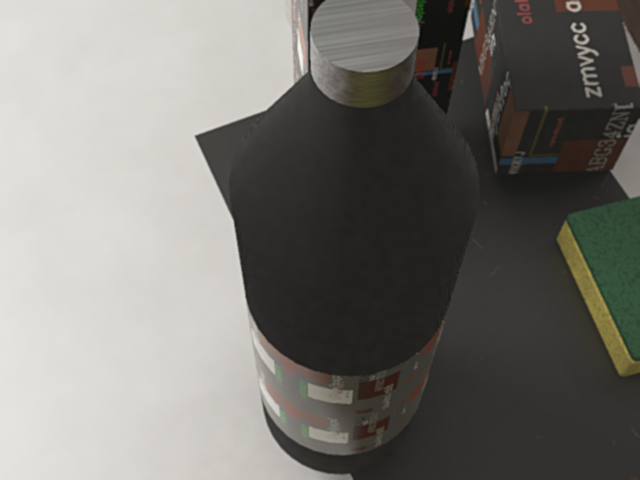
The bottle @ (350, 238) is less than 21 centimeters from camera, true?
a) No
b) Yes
a
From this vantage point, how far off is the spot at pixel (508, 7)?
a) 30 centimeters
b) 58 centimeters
b
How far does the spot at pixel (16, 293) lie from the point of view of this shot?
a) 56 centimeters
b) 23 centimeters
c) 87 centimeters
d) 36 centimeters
a
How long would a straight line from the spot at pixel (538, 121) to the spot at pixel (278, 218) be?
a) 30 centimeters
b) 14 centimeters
a
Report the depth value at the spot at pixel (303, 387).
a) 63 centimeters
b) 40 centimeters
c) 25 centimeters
b
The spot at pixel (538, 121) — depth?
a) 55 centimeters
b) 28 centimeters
a
